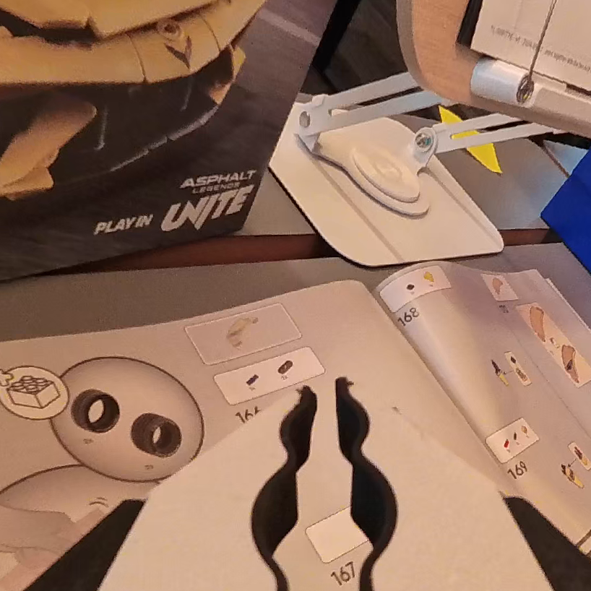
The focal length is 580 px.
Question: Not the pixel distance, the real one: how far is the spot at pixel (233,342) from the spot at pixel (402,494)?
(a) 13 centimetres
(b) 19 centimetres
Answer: (b)

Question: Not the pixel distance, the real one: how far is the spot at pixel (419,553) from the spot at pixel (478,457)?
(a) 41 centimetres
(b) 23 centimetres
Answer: (b)

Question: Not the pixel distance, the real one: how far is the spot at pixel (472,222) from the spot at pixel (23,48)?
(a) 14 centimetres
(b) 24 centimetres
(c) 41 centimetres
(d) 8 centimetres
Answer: (c)

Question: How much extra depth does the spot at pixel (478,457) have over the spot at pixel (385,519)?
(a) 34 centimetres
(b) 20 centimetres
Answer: (b)

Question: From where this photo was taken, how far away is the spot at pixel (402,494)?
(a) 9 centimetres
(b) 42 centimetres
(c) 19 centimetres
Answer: (a)

